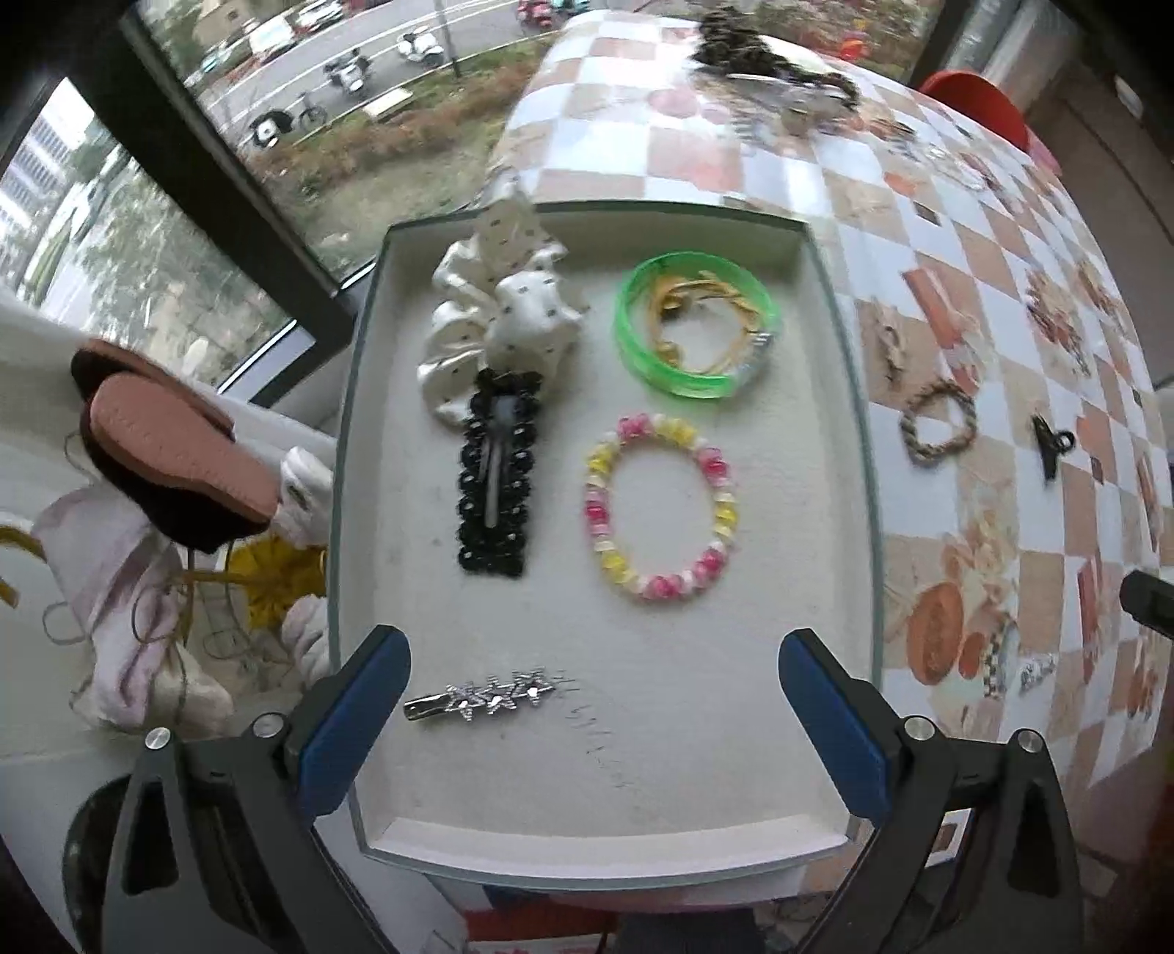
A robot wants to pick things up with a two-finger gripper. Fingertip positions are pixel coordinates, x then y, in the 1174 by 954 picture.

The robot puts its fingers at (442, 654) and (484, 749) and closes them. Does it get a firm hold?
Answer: Yes

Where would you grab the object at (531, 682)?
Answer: [[458, 669], [473, 736]]

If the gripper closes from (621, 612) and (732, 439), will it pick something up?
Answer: Yes

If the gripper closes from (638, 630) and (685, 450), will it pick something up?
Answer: No

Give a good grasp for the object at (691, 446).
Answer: [[583, 580], [727, 438]]

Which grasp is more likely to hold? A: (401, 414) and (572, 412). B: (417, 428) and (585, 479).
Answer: A

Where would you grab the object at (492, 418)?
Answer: [[403, 374], [593, 385]]

